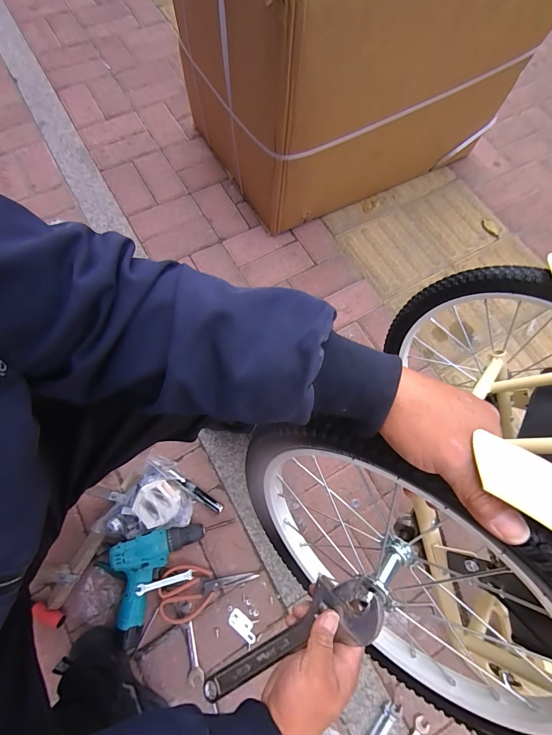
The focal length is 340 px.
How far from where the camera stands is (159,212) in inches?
39.72

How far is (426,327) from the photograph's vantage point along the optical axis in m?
0.916

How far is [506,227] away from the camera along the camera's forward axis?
3.235 feet

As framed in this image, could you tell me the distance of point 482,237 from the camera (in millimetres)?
970

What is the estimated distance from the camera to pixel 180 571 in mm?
709

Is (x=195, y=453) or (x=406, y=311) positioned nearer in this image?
(x=406, y=311)

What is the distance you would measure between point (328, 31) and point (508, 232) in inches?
28.60

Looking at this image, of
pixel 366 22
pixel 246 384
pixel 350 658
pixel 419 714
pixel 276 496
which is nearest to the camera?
pixel 246 384

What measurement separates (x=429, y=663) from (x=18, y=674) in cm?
48.9

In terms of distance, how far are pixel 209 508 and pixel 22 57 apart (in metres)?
1.484

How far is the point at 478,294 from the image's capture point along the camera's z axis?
57.6 centimetres

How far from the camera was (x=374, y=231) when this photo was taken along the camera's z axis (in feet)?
3.172

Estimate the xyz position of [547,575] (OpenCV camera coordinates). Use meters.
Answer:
(0.181, 0.139, 0.230)

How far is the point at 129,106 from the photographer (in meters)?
1.121

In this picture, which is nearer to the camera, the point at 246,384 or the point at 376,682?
the point at 246,384

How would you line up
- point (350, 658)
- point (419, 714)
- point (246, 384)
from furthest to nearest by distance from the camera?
point (419, 714), point (350, 658), point (246, 384)

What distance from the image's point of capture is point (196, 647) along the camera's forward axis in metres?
0.681

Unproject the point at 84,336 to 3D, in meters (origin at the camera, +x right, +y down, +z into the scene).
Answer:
(-0.132, -0.021, 0.238)

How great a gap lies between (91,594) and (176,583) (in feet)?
0.546

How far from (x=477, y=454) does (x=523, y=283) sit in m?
0.428

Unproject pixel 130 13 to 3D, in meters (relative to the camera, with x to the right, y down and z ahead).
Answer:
(-0.497, -1.214, 1.178)

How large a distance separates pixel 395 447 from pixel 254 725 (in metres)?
0.310

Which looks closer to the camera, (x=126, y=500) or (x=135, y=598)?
(x=135, y=598)
